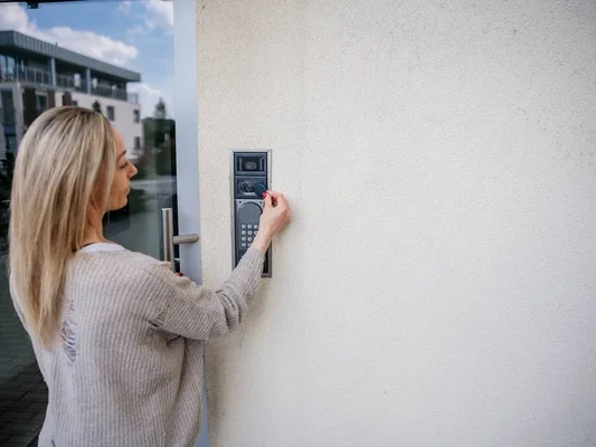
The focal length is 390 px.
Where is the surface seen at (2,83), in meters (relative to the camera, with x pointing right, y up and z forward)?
(-1.87, 0.89, 2.40)

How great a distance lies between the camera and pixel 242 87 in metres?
1.29

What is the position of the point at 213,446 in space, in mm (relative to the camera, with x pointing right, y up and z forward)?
(-339, -881, 1514)

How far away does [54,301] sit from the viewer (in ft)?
2.86

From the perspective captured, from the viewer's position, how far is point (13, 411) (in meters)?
2.53

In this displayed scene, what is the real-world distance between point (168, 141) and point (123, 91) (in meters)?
0.82

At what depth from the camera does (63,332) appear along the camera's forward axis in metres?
0.90

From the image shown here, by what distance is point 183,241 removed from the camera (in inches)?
53.6

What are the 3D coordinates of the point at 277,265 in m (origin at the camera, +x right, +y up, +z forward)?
(-0.07, -0.15, 1.36)

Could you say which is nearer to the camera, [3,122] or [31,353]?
[3,122]

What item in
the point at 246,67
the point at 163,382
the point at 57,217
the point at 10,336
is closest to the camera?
the point at 57,217

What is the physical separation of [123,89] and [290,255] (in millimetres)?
1400

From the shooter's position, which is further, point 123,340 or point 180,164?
point 180,164

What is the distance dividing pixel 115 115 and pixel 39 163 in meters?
1.29

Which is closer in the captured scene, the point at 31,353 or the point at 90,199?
the point at 90,199

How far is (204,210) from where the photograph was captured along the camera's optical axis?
1.37m

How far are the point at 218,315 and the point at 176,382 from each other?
0.76 ft

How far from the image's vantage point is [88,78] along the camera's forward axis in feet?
7.51

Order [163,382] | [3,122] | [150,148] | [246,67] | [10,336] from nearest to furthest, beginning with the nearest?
1. [163,382]
2. [246,67]
3. [150,148]
4. [3,122]
5. [10,336]

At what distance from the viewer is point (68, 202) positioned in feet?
2.78

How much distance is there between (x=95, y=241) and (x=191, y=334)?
0.33 metres

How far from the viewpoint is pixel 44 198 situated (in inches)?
33.1

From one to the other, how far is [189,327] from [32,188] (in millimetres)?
483
